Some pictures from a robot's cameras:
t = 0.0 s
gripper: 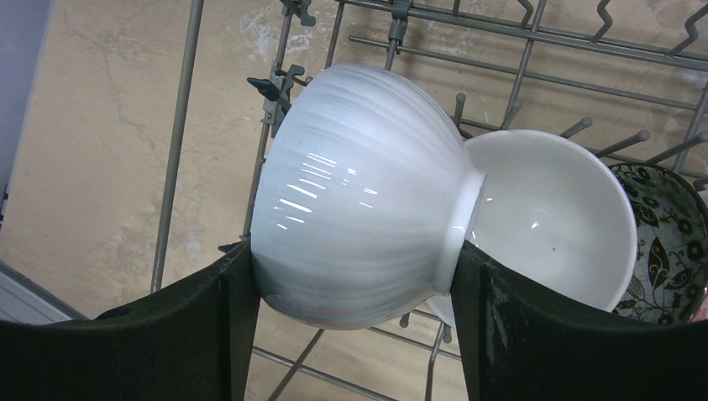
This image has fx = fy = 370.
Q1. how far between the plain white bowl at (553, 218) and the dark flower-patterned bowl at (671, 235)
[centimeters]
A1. 7.2 centimetres

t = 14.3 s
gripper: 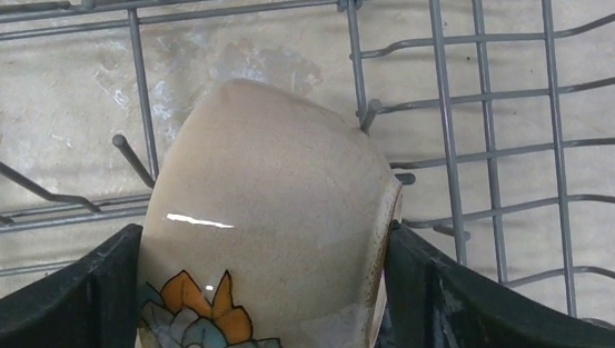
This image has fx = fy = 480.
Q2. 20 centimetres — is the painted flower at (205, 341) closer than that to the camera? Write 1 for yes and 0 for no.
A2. 1

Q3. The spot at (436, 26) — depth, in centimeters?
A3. 25.2 centimetres

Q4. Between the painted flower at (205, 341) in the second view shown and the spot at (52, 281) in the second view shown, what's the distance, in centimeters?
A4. 4.6 centimetres

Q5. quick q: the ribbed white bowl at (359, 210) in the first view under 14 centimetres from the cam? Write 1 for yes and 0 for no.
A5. 1

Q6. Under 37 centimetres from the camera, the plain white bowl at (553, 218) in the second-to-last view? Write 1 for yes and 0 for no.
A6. 1

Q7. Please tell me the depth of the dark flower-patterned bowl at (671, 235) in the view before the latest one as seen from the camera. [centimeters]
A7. 20.5 centimetres

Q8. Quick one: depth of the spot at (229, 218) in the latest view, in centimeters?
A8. 12.4 centimetres

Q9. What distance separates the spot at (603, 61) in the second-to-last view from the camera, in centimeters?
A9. 25.7 centimetres

